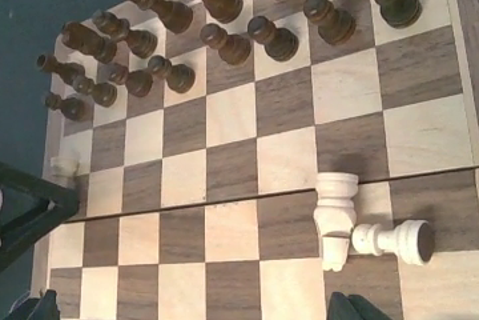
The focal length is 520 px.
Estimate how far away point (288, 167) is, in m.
0.238
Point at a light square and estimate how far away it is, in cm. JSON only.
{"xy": [345, 82], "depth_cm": 23.0}
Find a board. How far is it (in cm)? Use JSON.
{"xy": [185, 260], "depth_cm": 26.3}
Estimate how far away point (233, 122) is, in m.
0.264
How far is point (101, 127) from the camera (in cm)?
33.1
